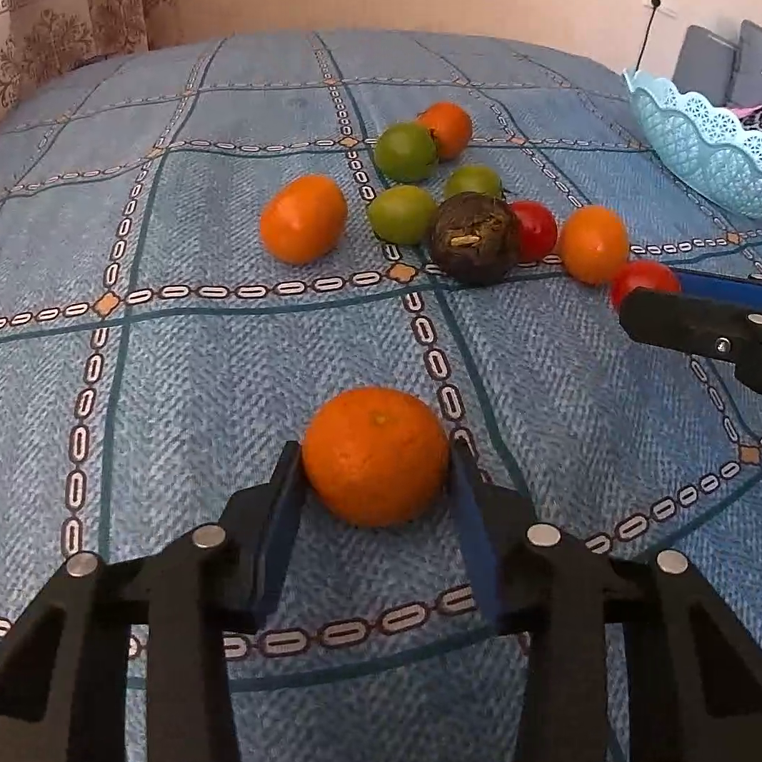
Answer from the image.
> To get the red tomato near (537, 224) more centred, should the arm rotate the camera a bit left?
No
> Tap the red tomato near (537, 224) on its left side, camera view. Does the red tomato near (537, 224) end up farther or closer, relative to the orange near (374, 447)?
Farther
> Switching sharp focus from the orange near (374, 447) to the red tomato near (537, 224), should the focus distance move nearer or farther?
Farther
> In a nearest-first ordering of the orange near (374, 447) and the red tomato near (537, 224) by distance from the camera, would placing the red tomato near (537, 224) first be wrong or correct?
Wrong
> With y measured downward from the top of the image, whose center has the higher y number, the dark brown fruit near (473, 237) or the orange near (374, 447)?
The orange
